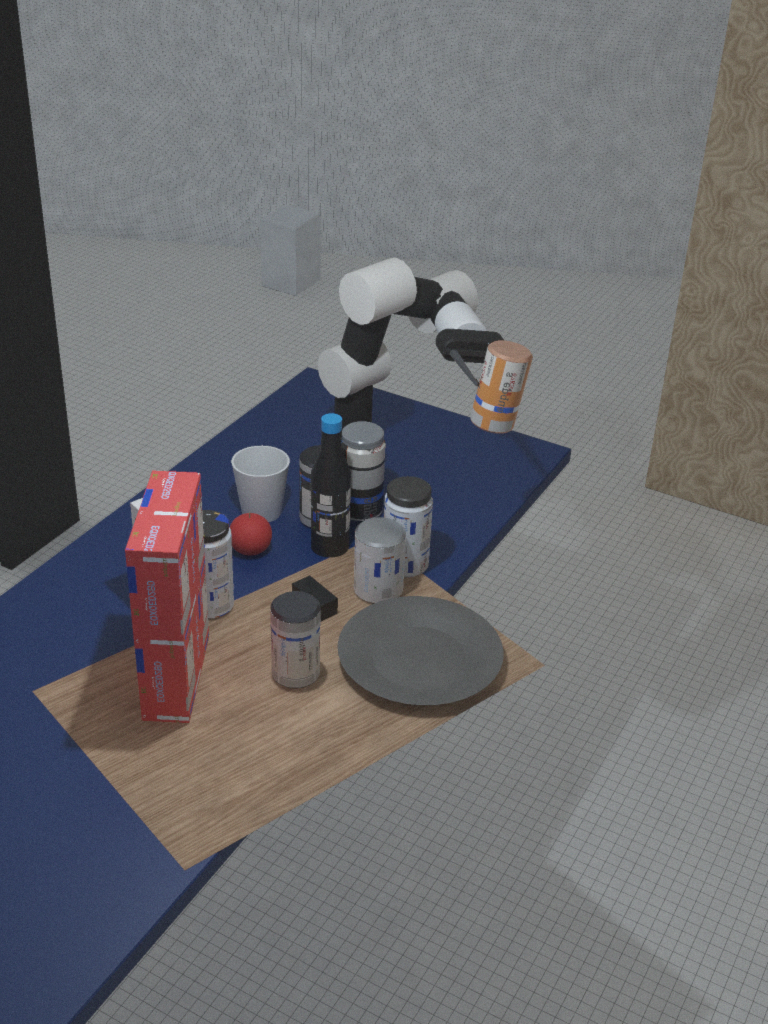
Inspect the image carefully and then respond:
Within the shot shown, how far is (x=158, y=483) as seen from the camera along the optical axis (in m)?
1.65

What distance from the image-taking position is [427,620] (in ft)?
6.13

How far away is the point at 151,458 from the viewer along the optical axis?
147.91 inches

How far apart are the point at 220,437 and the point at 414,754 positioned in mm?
921

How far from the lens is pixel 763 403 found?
3.40m

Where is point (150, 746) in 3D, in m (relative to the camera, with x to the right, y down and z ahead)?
(-0.299, 0.300, 1.655)

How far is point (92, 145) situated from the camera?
15.915ft

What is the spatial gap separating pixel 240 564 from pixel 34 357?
1378 millimetres

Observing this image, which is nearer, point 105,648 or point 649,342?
point 105,648

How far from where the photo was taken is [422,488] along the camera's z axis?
1907 millimetres

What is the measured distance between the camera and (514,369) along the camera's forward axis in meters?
1.83

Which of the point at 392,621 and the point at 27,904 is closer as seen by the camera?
the point at 27,904

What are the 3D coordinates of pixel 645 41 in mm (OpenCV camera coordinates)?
(900, -1618, 4452)

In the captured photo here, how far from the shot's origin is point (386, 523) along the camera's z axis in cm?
188.9

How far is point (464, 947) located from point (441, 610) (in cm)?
85.8

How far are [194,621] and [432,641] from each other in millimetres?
351
